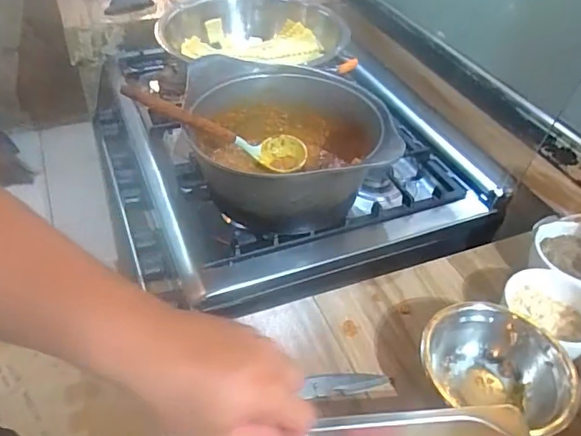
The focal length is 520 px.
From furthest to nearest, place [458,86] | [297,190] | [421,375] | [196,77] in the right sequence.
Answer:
[458,86] → [196,77] → [297,190] → [421,375]

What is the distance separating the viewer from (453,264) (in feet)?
2.28

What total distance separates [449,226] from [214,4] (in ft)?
2.33

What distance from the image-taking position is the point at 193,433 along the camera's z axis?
372 millimetres

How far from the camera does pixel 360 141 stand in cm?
85.5

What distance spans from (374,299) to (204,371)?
323mm

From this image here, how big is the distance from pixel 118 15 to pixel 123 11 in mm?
16

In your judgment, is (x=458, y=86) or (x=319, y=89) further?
(x=458, y=86)

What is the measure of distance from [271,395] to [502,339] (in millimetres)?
326

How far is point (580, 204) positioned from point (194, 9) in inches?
33.58

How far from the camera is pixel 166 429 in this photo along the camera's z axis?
0.37 m

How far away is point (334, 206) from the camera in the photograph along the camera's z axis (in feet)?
2.42

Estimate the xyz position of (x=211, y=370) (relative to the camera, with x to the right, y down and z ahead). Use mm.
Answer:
(-56, 108, 363)

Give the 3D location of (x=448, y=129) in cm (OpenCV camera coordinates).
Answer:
(30.8, -17.2, 100.5)

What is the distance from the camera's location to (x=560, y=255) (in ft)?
2.24

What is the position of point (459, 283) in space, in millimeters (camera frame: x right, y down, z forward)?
(220, 85, 671)

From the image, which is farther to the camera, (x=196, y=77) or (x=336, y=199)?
(x=196, y=77)

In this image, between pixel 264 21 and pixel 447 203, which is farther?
pixel 264 21

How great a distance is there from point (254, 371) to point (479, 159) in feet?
2.23

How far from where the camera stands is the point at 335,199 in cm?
72.1

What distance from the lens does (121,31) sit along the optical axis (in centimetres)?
120.2

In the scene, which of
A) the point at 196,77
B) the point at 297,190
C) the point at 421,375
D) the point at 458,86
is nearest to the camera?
the point at 421,375

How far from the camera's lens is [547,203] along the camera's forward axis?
0.81 metres
